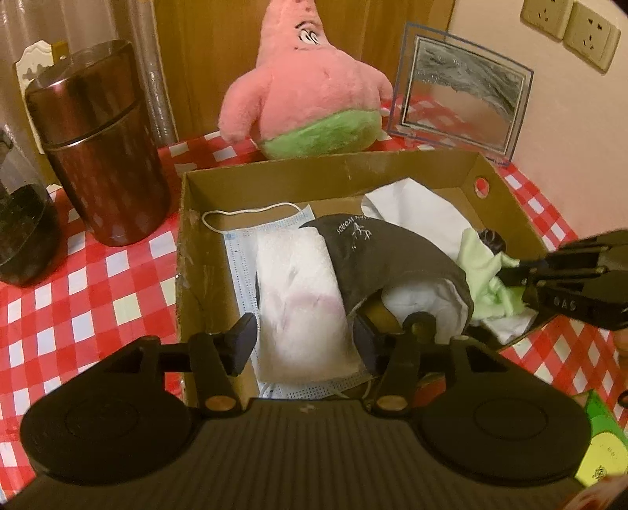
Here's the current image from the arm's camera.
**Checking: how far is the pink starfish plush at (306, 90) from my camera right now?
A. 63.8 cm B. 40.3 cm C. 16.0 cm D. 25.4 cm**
D.

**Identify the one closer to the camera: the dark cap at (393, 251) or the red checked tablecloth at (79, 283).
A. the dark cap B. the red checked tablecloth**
A.

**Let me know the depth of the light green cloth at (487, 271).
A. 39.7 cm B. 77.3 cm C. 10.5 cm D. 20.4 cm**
D.

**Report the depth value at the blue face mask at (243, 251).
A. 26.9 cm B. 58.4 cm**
A.

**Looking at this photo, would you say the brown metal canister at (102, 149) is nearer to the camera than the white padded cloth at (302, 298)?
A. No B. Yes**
A.

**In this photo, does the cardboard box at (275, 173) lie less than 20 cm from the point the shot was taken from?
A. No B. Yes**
A.

